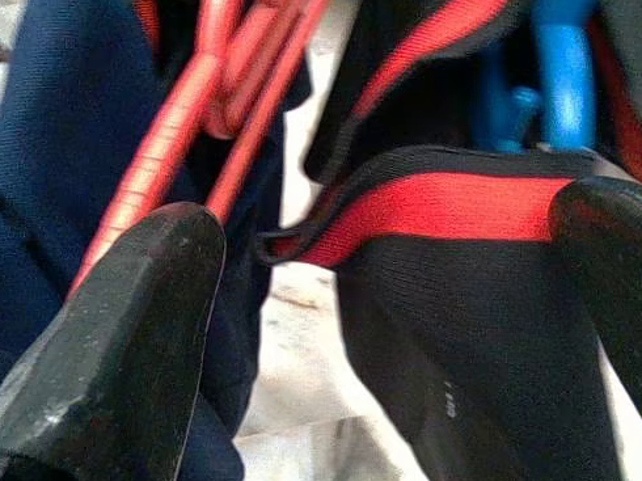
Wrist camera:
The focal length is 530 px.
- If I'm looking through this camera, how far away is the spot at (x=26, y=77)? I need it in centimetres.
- 13.5 centimeters.
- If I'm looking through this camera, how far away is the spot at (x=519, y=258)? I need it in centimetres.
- 10.3 centimeters.
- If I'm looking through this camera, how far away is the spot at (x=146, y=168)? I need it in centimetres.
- 12.2 centimeters.
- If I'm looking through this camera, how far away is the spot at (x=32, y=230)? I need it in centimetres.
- 14.3 centimeters.
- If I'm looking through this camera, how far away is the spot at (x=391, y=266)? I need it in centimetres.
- 11.3 centimeters.
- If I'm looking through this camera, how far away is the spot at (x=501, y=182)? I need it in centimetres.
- 10.8 centimeters.
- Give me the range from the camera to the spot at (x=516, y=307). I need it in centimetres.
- 10.2 centimeters.
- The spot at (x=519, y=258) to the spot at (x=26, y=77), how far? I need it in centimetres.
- 12.6 centimeters.
